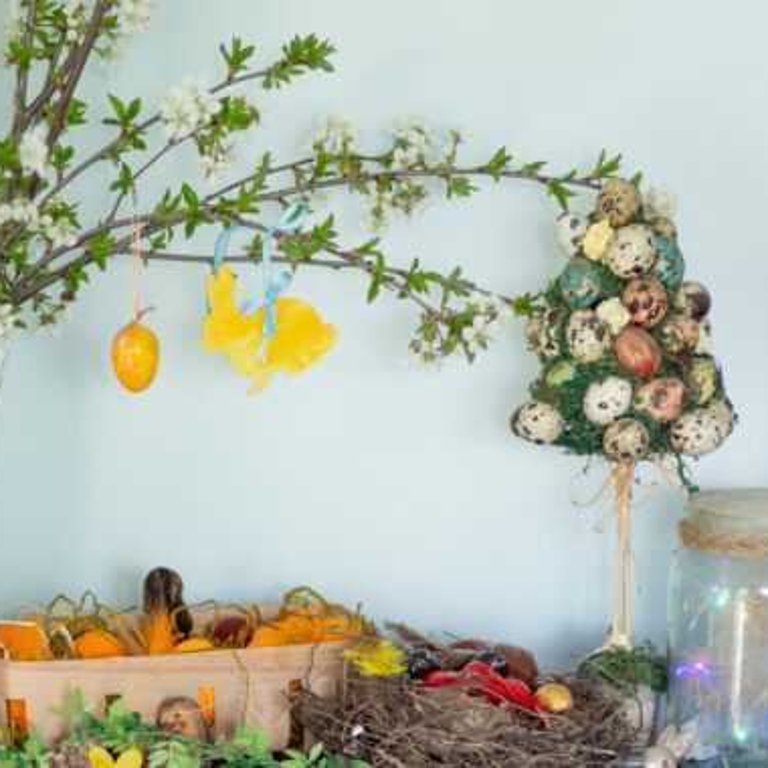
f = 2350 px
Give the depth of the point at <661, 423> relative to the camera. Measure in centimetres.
151.5
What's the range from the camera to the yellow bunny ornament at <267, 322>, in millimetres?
1458
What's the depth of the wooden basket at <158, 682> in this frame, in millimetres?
1479
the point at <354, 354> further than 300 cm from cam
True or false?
false
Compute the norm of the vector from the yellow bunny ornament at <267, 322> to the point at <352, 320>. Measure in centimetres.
20.8
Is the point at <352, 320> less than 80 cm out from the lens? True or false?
false
